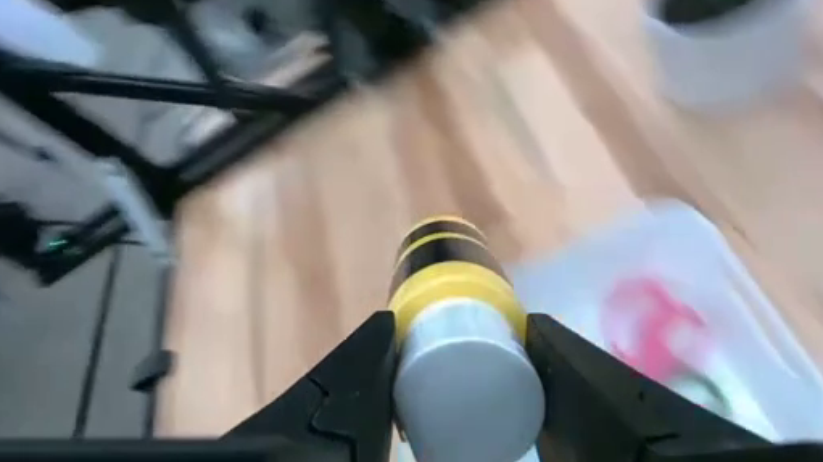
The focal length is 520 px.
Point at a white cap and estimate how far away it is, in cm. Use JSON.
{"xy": [466, 388], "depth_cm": 8.7}
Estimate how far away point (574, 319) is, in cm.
35.2
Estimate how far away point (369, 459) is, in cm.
7.1
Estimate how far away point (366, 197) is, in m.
0.53
